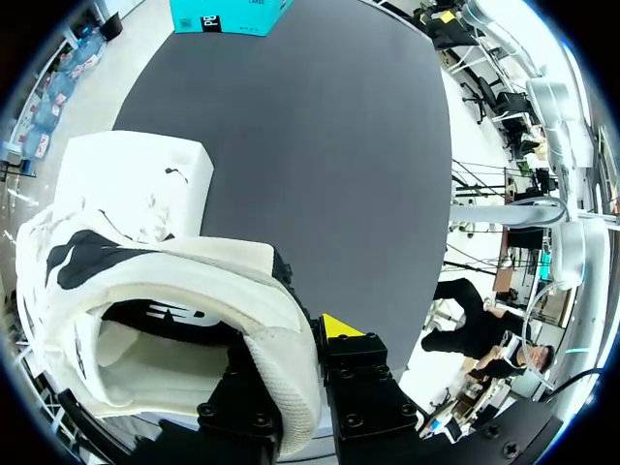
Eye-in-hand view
Need depth of the surface at x=340, y=353 from the camera. Give it in cm.

7.5

Give me the depth of the surface at x=310, y=363. Give it in cm.

7.1

Could you check which is nearer to the camera, the surface at x=441, y=143 or the surface at x=299, y=262?

surface at x=299, y=262

The surface at x=299, y=262 is how far from the surface at x=441, y=143 in cm?

60.4

Range to the surface at x=296, y=147 in cm?

39.6

Along the viewing direction, how far away is the surface at x=171, y=121 in cm?

30.8

